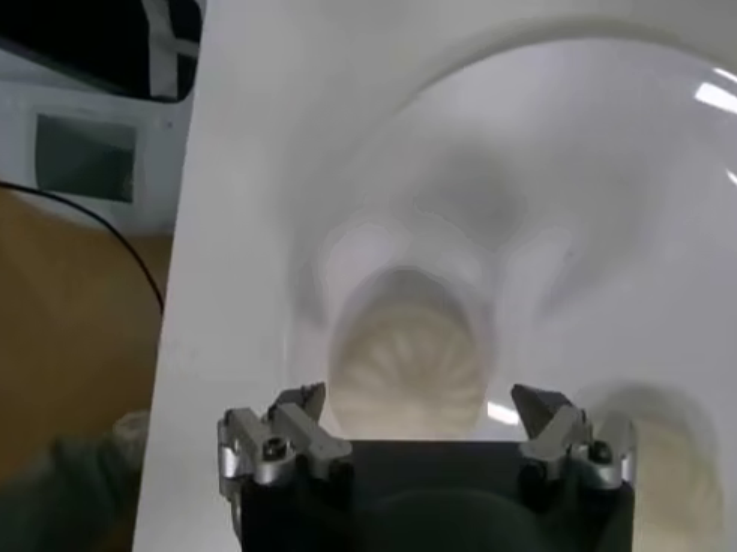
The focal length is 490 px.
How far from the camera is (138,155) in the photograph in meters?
0.815

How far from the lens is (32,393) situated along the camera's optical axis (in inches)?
43.83

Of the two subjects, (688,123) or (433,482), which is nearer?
(433,482)

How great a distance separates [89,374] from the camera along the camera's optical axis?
43.36 inches

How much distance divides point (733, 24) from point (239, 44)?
272 mm

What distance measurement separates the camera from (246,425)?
0.166 m

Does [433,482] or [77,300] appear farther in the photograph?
[77,300]

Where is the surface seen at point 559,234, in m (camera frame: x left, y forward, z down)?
(-0.102, 0.258, -0.022)

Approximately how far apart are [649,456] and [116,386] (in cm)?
110.7

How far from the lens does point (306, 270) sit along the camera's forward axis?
25.5 centimetres

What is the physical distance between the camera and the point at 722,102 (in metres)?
0.234

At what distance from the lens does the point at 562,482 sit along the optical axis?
0.478 ft

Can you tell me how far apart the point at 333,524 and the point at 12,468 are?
51.55 inches

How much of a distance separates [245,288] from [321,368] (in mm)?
63

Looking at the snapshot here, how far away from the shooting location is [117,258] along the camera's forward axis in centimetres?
108.9

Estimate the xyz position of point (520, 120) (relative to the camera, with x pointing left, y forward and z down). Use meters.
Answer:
(-0.077, 0.246, -0.079)

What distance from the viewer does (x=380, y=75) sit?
0.272m

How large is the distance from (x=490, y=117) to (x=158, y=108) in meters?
0.701

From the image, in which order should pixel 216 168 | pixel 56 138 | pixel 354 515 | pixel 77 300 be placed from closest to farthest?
1. pixel 354 515
2. pixel 216 168
3. pixel 56 138
4. pixel 77 300

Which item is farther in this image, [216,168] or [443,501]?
[216,168]

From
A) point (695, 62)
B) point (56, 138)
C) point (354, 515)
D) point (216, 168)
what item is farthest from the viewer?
point (56, 138)

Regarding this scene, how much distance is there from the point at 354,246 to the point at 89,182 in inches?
29.20

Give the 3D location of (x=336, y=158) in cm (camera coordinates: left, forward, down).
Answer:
(1.7, 27.5, -6.5)
